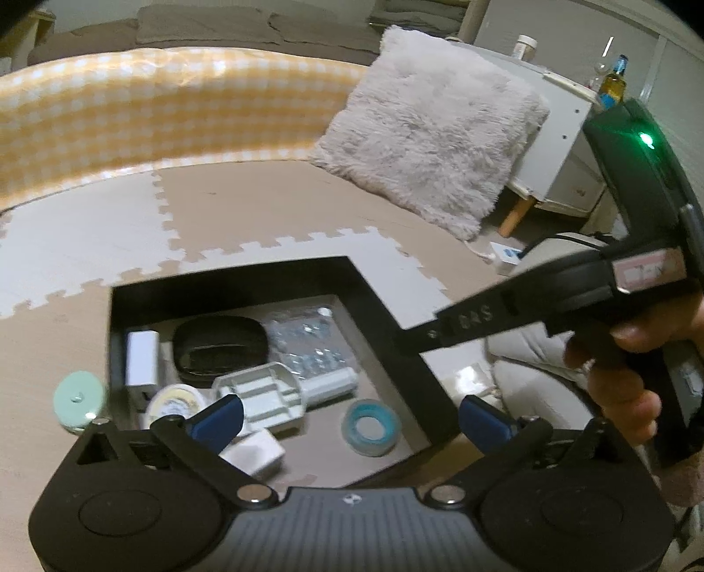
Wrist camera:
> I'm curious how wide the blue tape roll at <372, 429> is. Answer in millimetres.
45
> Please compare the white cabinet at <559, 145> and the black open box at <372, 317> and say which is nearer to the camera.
black open box
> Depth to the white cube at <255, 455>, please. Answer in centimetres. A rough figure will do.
18
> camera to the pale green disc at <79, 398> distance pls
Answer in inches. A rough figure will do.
7
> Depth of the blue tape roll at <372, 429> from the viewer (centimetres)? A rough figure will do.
24
